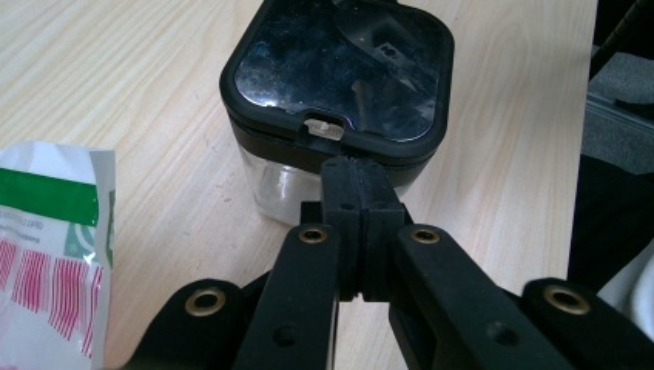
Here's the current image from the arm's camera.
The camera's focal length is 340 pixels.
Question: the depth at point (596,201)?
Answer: 31.7 centimetres.

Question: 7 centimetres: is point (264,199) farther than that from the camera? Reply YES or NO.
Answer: YES.

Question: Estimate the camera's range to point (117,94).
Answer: 20.9 centimetres.

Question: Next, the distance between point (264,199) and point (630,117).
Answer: 139.2 centimetres.

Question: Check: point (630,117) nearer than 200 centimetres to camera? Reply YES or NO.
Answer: YES.

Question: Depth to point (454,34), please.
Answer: 26.0 centimetres.

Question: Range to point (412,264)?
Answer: 6.7 centimetres.

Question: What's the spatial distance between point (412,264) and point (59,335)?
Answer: 10.0 centimetres.

